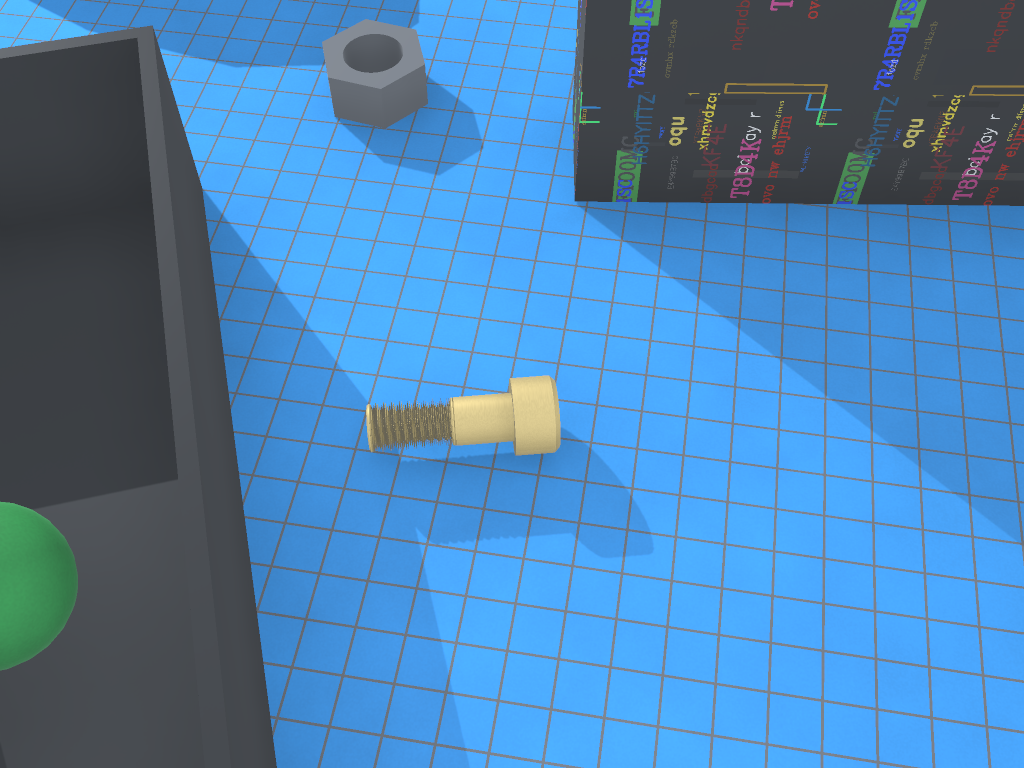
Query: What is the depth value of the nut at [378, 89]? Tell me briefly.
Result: 44.7cm.
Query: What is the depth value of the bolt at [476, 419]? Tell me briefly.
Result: 35.8cm.
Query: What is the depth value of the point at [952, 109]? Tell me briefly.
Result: 39.9cm.
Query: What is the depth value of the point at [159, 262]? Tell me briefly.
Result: 32.2cm.
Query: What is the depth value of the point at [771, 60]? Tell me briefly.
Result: 38.3cm.
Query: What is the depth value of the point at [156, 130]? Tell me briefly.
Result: 35.3cm.
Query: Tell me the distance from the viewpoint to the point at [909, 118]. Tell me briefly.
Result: It's about 40.3cm away.
